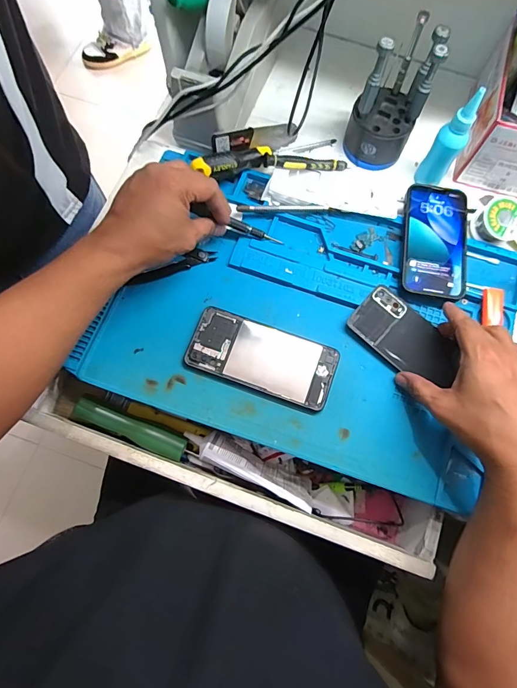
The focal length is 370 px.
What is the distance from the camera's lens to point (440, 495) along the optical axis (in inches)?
14.88

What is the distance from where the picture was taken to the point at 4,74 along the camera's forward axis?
369 mm

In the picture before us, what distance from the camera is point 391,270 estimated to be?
456 mm

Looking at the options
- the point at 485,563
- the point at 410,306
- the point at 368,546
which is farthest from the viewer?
the point at 410,306

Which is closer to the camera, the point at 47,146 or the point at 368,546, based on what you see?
the point at 368,546

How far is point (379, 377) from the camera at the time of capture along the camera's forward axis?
1.359 feet

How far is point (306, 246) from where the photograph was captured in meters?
0.47

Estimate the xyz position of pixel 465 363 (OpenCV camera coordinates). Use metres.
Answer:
(0.192, 0.018, 0.342)

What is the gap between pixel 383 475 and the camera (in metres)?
0.39

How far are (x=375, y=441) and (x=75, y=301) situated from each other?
1.082 ft

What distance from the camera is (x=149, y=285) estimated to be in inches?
17.78

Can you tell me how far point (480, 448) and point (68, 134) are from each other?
1.868 feet

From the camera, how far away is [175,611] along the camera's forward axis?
24.7 cm

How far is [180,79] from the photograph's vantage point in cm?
43.0

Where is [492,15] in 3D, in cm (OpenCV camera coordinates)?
(30.5, -42.6, 49.8)

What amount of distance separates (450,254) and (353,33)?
14.33 inches

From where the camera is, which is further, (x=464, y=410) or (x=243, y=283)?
(x=243, y=283)

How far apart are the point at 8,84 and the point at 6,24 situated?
55mm

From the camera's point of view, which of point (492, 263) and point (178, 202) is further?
point (492, 263)

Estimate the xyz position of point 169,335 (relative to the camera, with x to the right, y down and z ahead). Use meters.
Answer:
(-0.102, -0.009, 0.431)

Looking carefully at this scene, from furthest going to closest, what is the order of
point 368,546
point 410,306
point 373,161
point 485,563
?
point 373,161
point 410,306
point 368,546
point 485,563

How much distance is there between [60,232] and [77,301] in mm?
210

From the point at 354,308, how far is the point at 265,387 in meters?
0.14
